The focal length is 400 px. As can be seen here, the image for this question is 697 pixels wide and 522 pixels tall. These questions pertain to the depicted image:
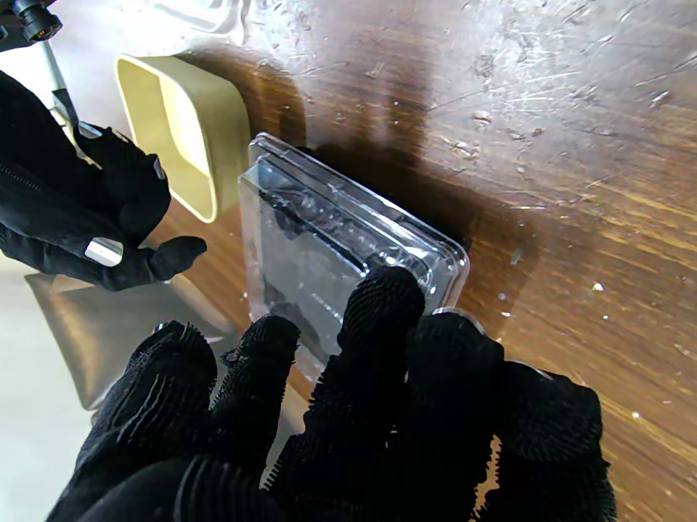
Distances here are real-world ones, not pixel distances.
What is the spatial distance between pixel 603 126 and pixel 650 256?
0.155 ft

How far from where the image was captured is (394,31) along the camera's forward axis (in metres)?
0.183

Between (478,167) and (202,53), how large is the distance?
0.790 feet

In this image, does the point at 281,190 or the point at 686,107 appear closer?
the point at 686,107

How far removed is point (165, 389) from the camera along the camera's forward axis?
0.297ft

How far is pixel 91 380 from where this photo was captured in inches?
17.72

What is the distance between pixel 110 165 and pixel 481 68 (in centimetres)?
19.6

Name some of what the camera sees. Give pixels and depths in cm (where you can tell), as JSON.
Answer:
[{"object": "clear container", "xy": [339, 240]}, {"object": "tan tub", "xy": [178, 130], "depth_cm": 38.4}]

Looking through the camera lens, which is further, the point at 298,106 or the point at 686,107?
the point at 298,106

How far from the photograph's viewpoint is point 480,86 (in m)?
0.168

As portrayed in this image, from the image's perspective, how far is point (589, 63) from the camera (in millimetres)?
140

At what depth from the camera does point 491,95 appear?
16.6 cm

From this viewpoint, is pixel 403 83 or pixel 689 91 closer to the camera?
pixel 689 91

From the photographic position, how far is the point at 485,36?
159 millimetres

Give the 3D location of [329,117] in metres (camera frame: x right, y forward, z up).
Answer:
(-0.012, 0.234, 0.083)

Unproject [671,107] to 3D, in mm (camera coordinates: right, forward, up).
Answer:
(94, 131, 45)

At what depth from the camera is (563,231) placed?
16.8 centimetres

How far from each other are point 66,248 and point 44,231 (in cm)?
1.2
